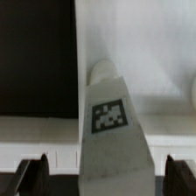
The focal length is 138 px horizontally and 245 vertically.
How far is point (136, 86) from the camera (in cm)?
15.7
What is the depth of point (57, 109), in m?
0.160
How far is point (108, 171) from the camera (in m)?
0.061
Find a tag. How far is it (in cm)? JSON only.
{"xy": [108, 115], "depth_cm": 8.6}
